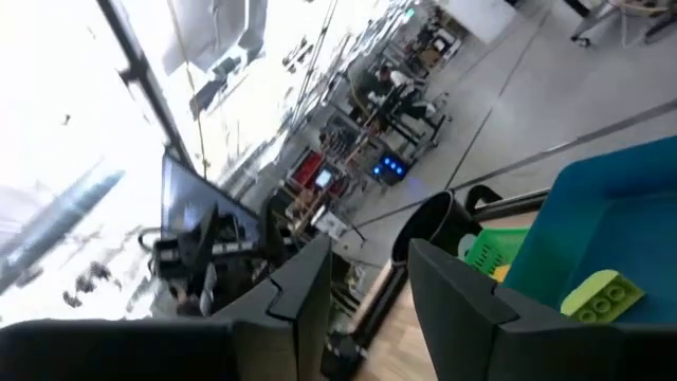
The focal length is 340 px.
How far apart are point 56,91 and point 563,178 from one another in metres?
3.399

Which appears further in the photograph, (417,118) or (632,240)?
(417,118)

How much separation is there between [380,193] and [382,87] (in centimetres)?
161.3

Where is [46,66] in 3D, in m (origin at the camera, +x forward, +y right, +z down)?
(2.432, -2.090, -0.897)

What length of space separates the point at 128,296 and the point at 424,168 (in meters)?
3.824

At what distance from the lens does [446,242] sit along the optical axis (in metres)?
0.492

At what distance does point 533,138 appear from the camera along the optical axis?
8.719 ft

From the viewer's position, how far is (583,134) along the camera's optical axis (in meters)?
2.135

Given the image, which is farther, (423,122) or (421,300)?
(423,122)

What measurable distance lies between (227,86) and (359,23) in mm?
1955

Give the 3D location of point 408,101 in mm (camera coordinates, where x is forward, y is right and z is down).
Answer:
(4878, 994, -1287)

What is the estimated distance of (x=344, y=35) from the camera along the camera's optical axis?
179.86 inches

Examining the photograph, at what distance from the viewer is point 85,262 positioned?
345.2 cm

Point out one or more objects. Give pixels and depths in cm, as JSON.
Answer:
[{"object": "yellow-green brick", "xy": [601, 294], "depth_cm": 31.2}]

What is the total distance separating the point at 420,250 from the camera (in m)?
0.095

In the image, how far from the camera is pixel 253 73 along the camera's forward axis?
4.241 meters

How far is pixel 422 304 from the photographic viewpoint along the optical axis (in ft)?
0.303

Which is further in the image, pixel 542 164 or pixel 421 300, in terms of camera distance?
pixel 542 164
